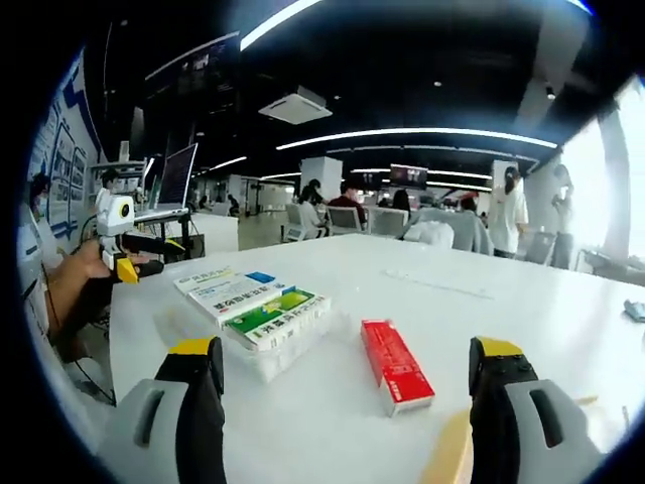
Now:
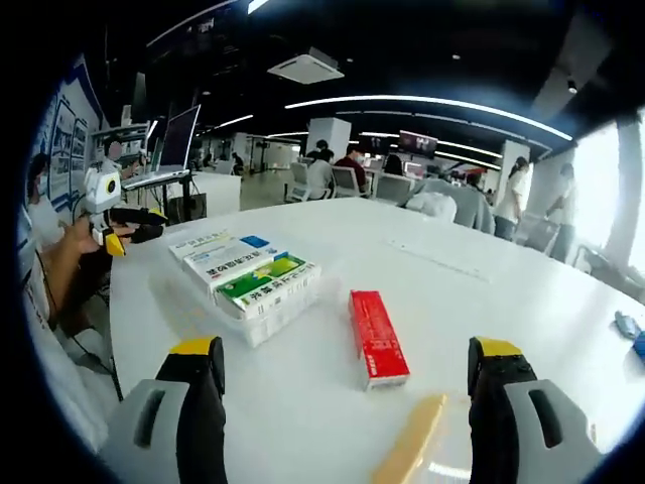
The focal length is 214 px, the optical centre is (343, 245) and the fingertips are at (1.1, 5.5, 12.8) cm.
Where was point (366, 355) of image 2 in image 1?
[388, 381]
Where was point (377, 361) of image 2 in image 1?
[400, 386]
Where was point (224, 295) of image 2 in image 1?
[233, 329]
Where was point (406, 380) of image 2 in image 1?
[431, 402]
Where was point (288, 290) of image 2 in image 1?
[300, 323]
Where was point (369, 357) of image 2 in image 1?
[391, 383]
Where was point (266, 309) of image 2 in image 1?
[279, 342]
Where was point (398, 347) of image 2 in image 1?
[419, 370]
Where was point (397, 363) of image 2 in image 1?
[420, 386]
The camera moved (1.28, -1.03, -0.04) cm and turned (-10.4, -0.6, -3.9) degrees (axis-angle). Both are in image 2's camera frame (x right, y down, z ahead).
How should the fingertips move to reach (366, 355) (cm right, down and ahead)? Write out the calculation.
Match in image 1: (388, 381)
Lens distortion: too large to triangulate
Estimated depth ≈ 18.1 cm
Right of the camera ≈ 2.2 cm
Down from the camera ≈ 10.3 cm
Offset = (right, down, depth) - fingertips = (2.2, 10.3, 18.1) - (1.1, 5.5, 12.8) = (1.1, 4.8, 5.3) cm
Between the fingers? no
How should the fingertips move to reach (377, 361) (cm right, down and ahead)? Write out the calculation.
Match in image 1: (400, 386)
Lens distortion: too large to triangulate
Estimated depth ≈ 17.4 cm
Right of the camera ≈ 3.2 cm
Down from the camera ≈ 10.6 cm
Offset = (right, down, depth) - fingertips = (3.2, 10.6, 17.4) - (1.1, 5.5, 12.8) = (2.1, 5.1, 4.6) cm
Between the fingers? no
